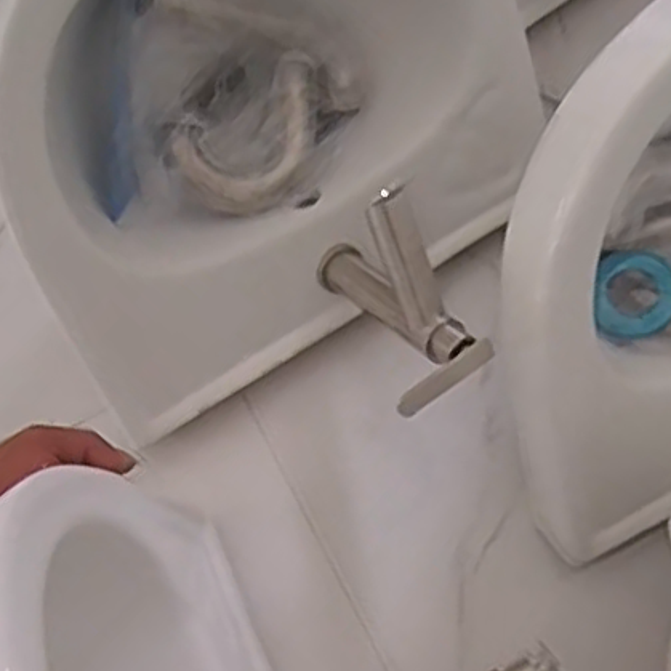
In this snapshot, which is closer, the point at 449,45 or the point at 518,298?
the point at 518,298

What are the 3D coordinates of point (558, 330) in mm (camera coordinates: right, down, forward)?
(130, -3, 548)

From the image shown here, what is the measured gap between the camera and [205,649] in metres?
0.572

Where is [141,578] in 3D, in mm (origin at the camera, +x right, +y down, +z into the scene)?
(-116, 144, 551)

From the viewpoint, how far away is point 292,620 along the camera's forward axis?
2.163 feet

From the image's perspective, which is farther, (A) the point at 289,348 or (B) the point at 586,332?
(A) the point at 289,348

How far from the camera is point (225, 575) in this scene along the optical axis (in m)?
0.637

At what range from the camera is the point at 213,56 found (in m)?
0.680

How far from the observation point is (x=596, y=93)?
1.639ft

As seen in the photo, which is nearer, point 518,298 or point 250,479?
point 518,298

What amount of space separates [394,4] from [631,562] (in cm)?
44.1

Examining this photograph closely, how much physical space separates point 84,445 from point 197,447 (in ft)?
0.550

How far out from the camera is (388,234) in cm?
56.4

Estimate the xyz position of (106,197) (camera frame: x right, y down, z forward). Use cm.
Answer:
(-16.6, -10.0, 65.6)

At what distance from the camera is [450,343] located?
593 mm

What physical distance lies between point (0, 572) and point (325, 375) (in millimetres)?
370

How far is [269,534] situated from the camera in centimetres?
68.7

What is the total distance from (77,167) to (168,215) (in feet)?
0.246

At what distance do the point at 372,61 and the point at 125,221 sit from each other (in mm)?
228

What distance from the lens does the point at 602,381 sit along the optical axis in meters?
0.573

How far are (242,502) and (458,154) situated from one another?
319 millimetres

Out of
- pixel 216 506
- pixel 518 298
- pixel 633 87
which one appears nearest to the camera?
pixel 633 87

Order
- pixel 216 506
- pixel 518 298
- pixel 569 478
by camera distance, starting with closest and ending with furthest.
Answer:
pixel 518 298, pixel 569 478, pixel 216 506
